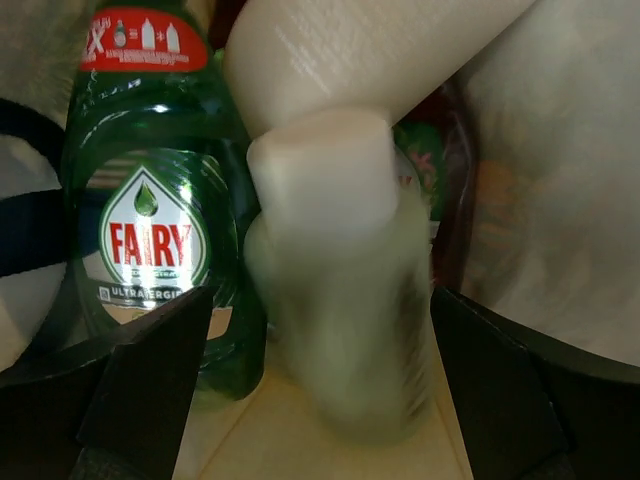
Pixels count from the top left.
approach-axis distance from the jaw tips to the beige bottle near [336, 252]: 0.008 metres.
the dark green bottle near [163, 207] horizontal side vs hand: Left.
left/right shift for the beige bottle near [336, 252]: 0.006 metres right.
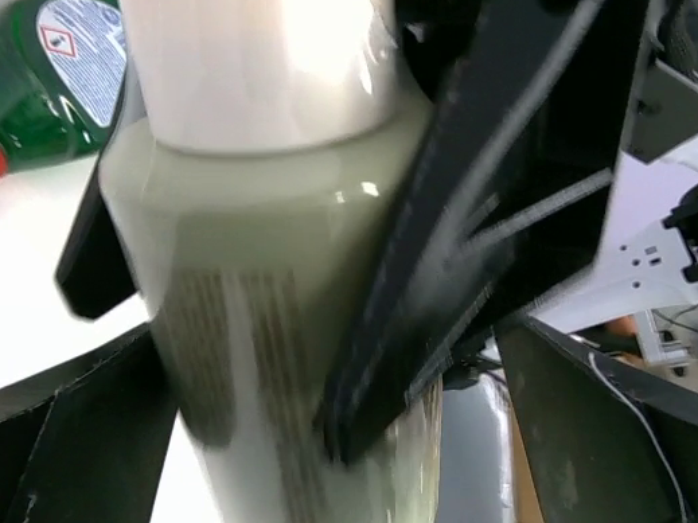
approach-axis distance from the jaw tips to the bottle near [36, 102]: 0.152 metres.
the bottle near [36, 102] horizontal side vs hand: Left.
